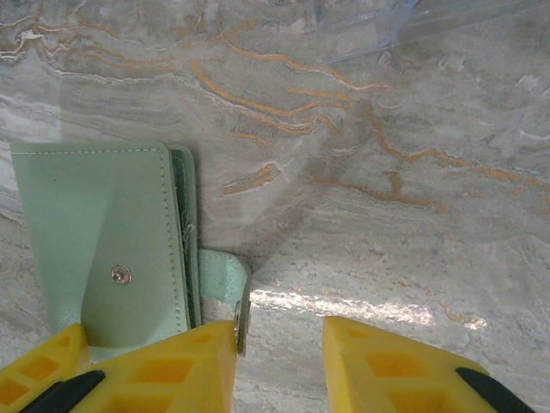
Q1. 270 mm: is the holder seen at (94, 232) farther than that from the camera?
A1. no

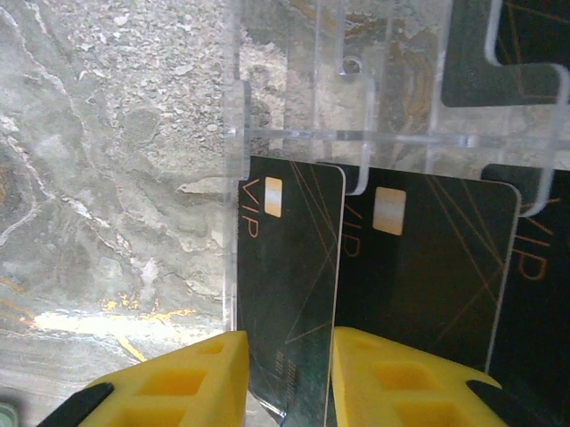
Q2. 52 mm: is the point at (197, 227) farther than that from the camera?
A2. yes

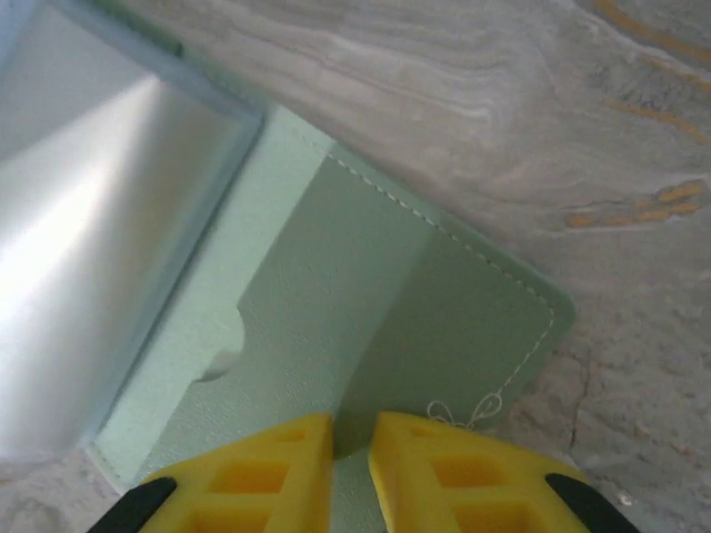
Q3. 100 mm: is the point at (580, 258) farther than that from the camera?
A3. no

